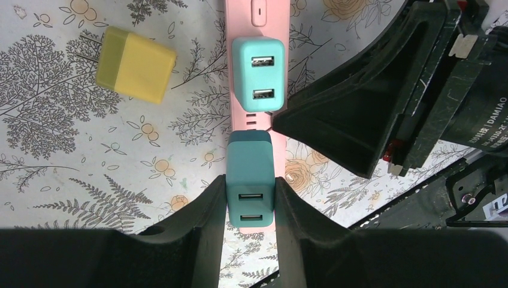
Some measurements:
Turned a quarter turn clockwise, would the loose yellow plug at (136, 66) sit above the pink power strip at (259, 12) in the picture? yes
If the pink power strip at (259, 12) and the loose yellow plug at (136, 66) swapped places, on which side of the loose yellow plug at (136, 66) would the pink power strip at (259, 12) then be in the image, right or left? left
